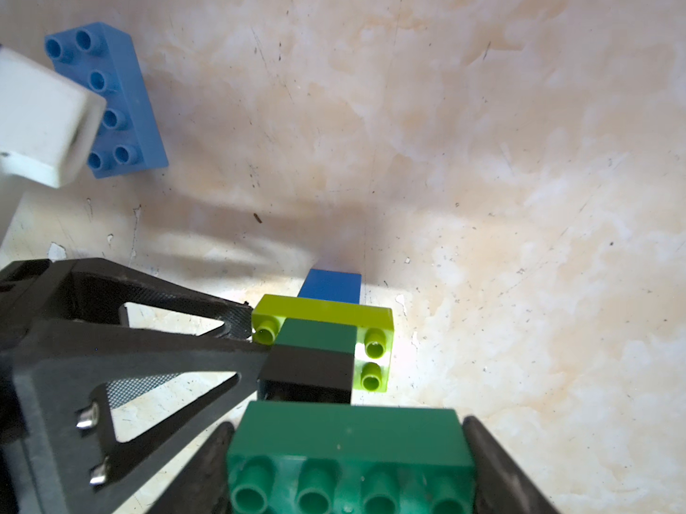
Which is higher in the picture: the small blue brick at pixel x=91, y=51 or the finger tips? the small blue brick at pixel x=91, y=51
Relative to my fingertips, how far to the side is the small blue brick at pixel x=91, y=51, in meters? left 0.120 meters
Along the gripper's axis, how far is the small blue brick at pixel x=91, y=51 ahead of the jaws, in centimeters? approximately 10.9 centimeters
